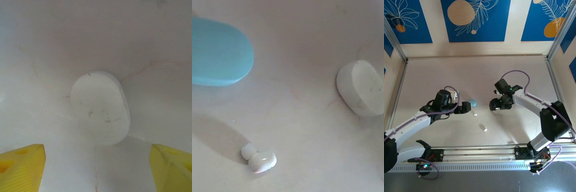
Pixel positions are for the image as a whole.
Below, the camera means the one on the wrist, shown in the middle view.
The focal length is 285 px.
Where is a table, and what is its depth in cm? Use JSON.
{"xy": [296, 3], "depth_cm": 26.3}
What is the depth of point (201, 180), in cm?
19.0
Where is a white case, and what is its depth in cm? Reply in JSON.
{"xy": [362, 87], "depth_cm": 26.4}
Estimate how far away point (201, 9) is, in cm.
20.6
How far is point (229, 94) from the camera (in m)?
0.210
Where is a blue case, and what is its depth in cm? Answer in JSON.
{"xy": [207, 52], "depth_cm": 17.7}
